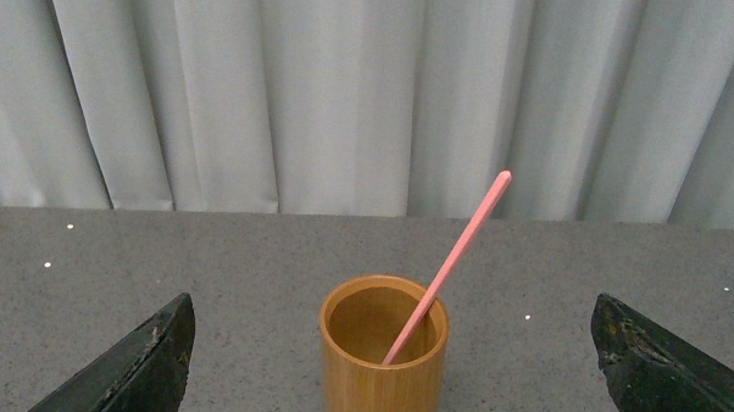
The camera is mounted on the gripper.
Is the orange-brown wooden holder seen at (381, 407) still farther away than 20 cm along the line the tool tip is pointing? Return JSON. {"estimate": false}
